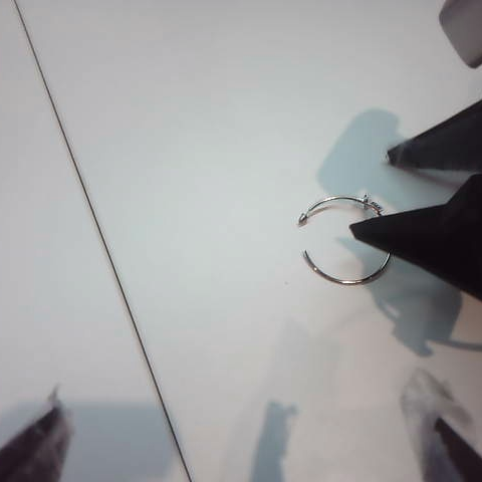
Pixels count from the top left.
Query: The earring near 341,282 is on the left or the right of the end effector?
Result: Right
